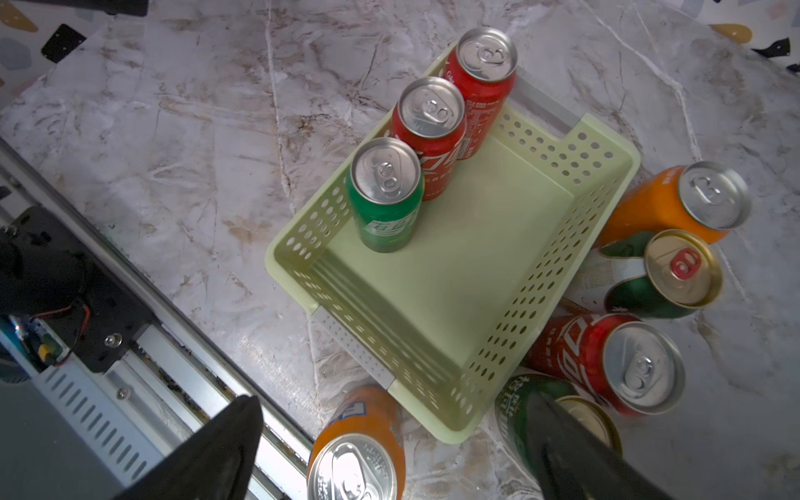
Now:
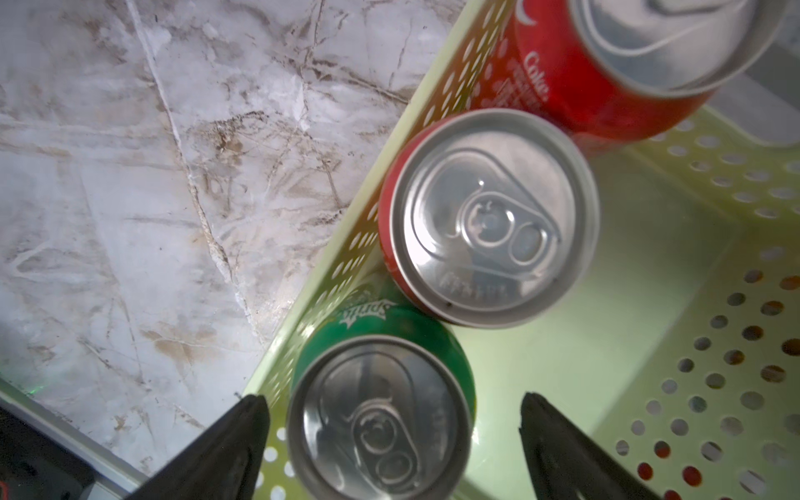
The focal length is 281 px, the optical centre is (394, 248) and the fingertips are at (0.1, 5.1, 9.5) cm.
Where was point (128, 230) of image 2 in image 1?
[233, 162]
